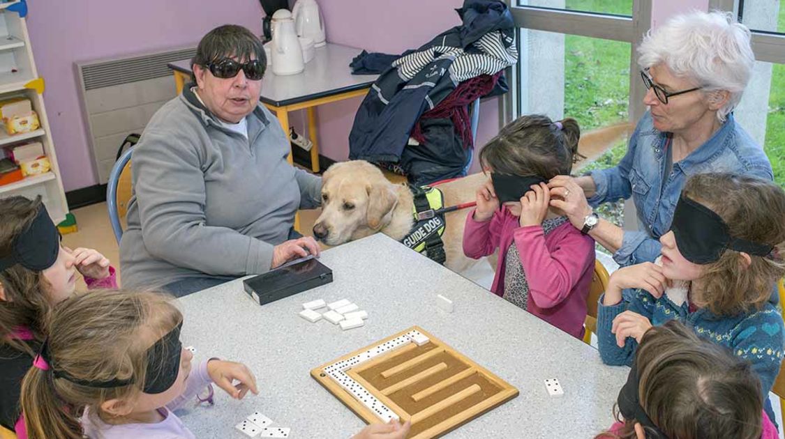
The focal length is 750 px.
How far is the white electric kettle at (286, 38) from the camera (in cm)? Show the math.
Edge pixels: (284, 9), (287, 76)
True span ~ 35.0 cm
Apparent span = sqrt((287 - 284)**2 + (76 - 9)**2) = 67 px
Depth = focal length * true span / apparent span = 750 * 35.0 / 67 = 391.8 cm
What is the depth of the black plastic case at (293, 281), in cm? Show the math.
Edge pixels: (247, 293), (328, 267)
True span ~ 20.6 cm
Apparent span = sqrt((328 - 247)**2 + (293 - 267)**2) = 85 px
Depth = focal length * true span / apparent span = 750 * 20.6 / 85 = 181.8 cm
